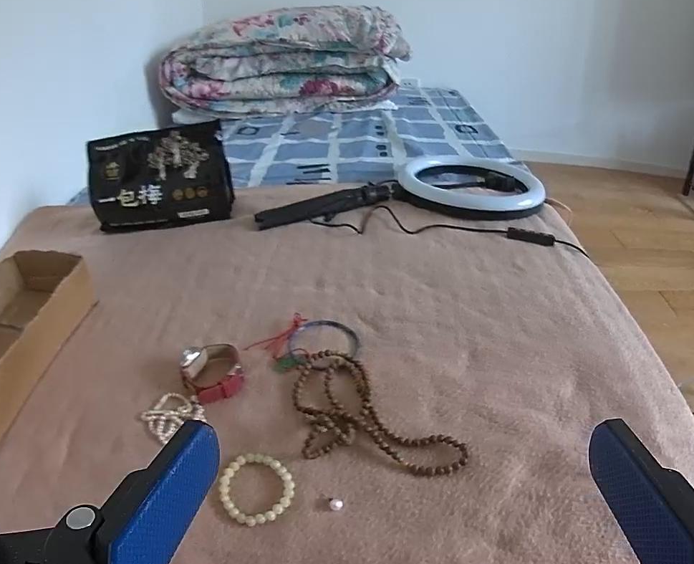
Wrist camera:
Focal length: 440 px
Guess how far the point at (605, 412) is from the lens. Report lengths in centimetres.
It's 33 cm away.
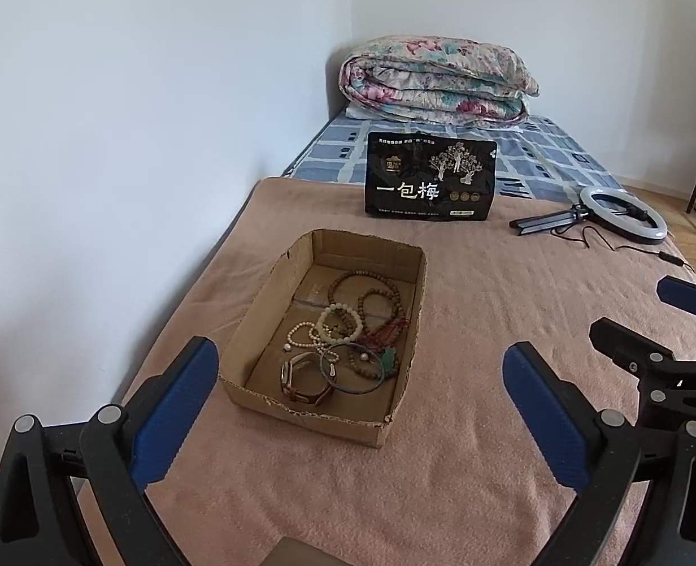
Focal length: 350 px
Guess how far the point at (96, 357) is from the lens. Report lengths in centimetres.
It's 32 cm away.
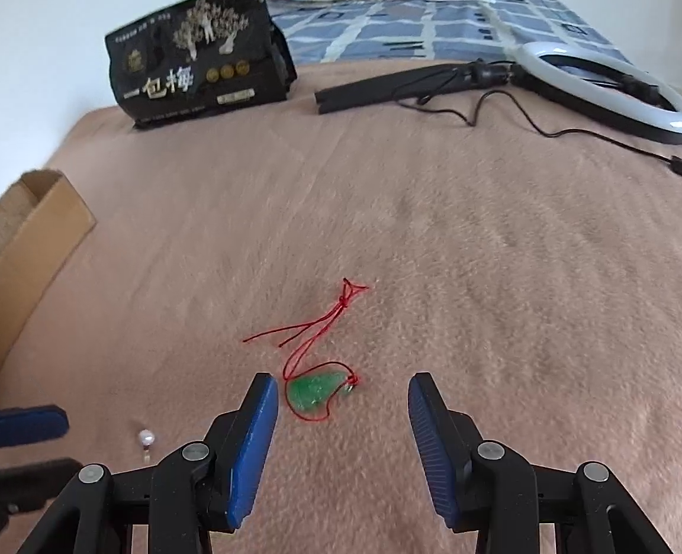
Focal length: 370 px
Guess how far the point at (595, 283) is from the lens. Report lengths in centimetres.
It's 17 cm away.
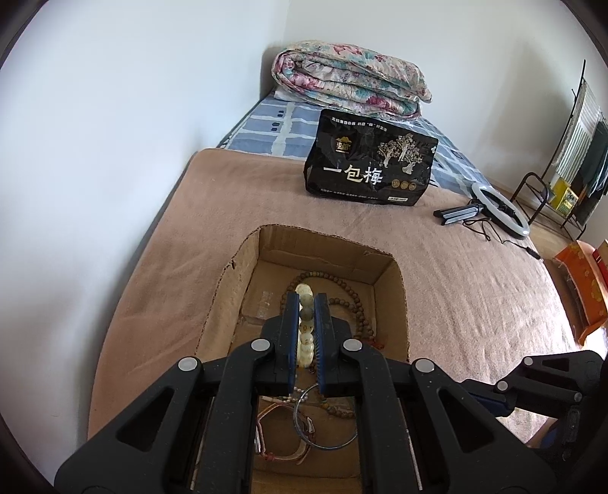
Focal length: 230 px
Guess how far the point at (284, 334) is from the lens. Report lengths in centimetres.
It's 9 cm away.
